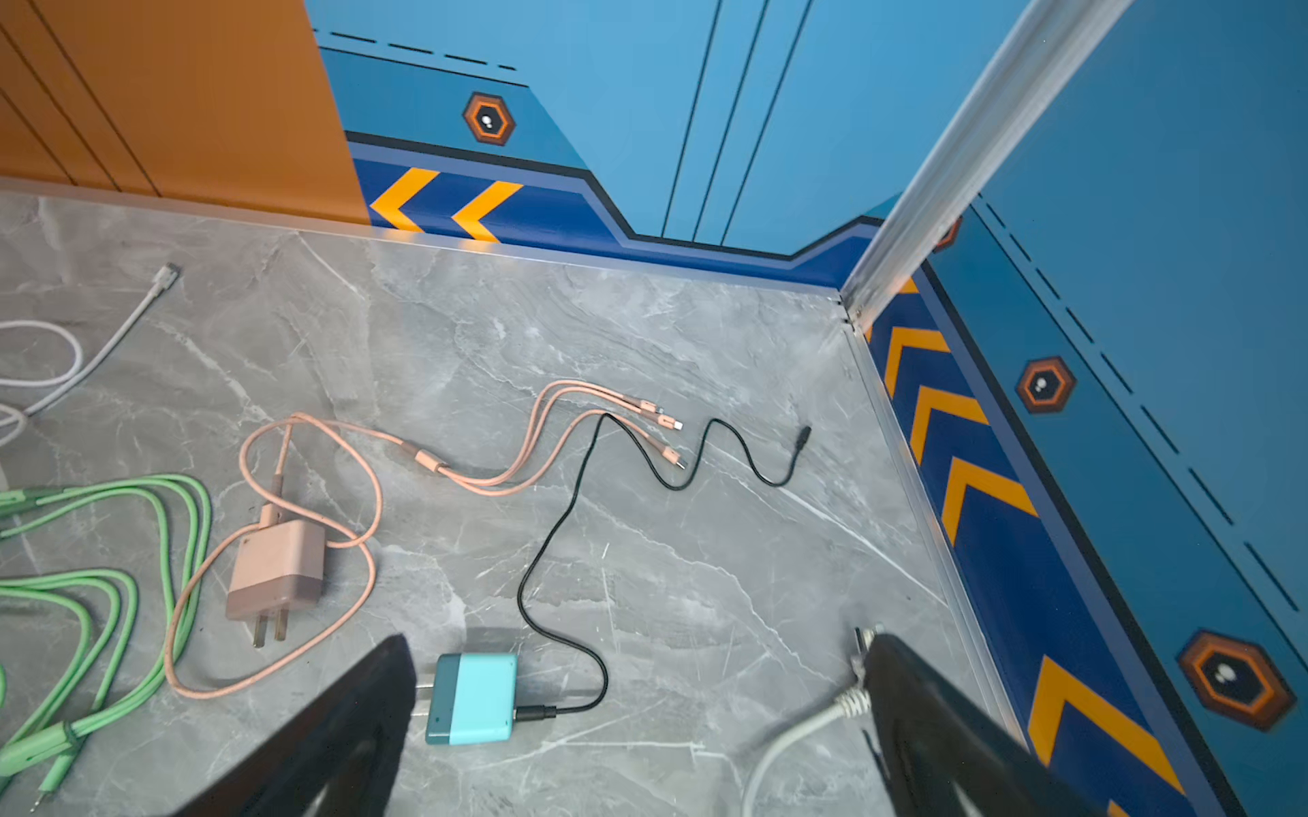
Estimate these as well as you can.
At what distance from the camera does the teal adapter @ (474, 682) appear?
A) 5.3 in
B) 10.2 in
B)
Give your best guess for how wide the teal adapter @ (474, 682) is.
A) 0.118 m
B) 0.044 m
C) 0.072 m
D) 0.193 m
B)
